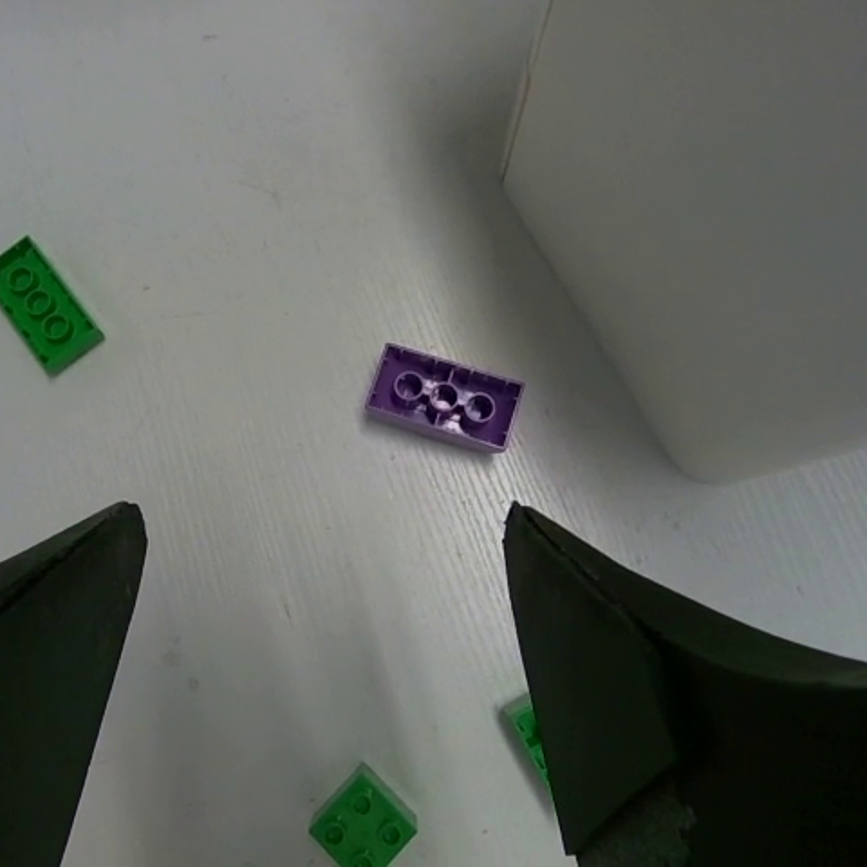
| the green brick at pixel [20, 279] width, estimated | 3.2 cm |
